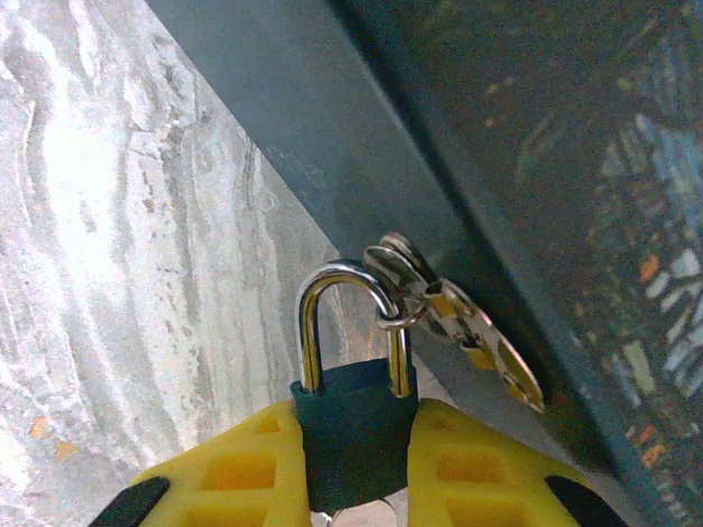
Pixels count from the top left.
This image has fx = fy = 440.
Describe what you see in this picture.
My yellow gripper fingers are around a dark padlock with a shiny metal shackle and keys on a small ring, with a grey-and-white streaked surface on the left and a dark object on the right.
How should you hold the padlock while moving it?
Grip its body firmly from both sides.
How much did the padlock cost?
I can't tell the padlock's price from a photo.
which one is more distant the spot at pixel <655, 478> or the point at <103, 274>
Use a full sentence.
Seen from the camera, of the spot at pixel <655, 478> and the point at <103, 274> the further one is the point at <103, 274>.
